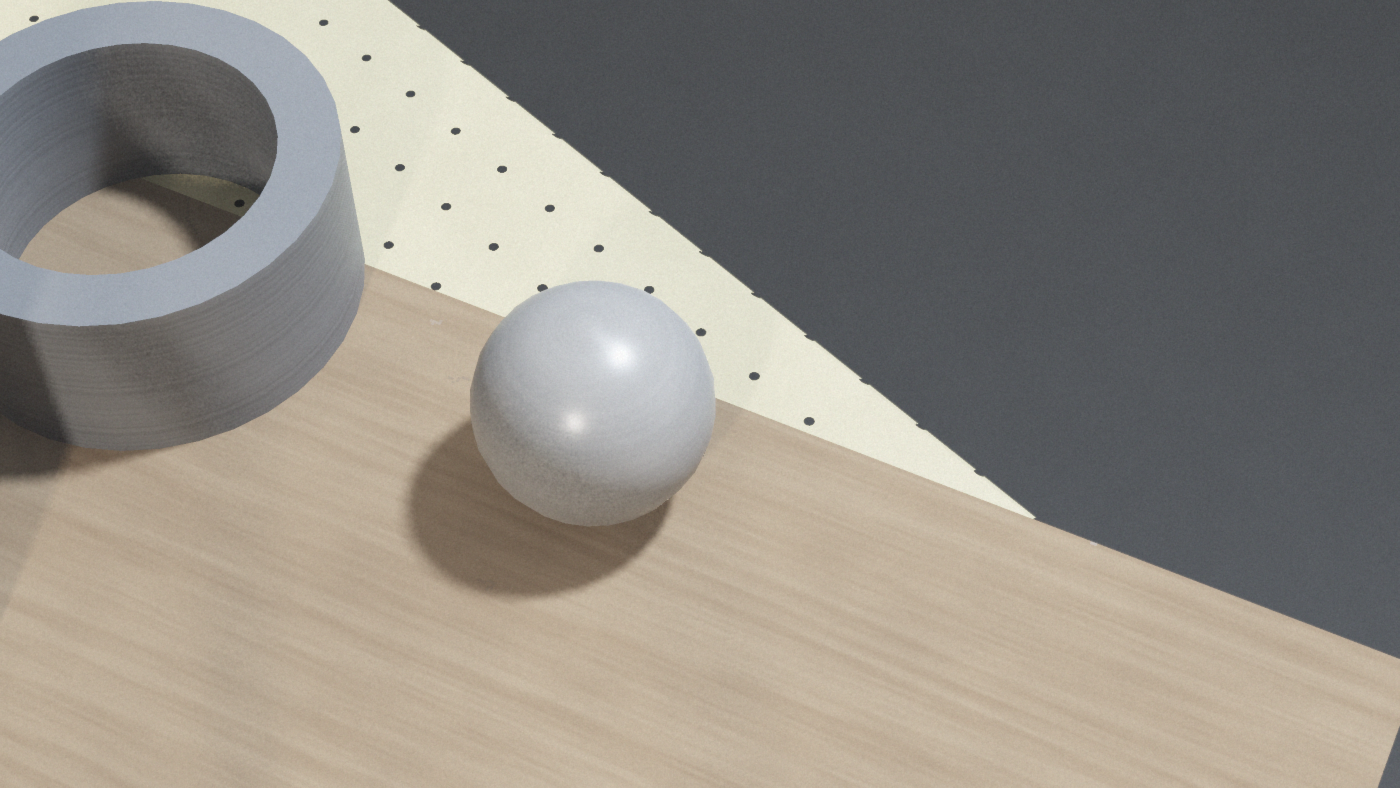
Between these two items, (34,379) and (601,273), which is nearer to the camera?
(34,379)

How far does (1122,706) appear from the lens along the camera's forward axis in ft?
1.767

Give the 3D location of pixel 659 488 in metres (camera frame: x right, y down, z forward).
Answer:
(-0.009, 0.021, 0.543)

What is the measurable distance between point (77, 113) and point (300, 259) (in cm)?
8.9

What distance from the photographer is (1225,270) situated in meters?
1.792

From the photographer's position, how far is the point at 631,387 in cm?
53.0

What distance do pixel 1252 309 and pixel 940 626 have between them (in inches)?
50.09

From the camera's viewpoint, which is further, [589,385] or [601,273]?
[601,273]

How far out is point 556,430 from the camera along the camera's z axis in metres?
0.529

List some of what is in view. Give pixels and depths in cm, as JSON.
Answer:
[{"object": "ball", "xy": [592, 403], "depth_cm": 52.8}]

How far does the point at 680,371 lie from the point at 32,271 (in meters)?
0.153

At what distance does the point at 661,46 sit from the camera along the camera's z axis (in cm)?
194.3

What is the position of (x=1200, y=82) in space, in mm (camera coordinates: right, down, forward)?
(397, -247, 1911)

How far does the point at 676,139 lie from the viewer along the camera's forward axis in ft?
6.167

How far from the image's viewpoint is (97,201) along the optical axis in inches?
24.98

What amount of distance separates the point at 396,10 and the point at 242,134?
79mm

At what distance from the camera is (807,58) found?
1.932 metres
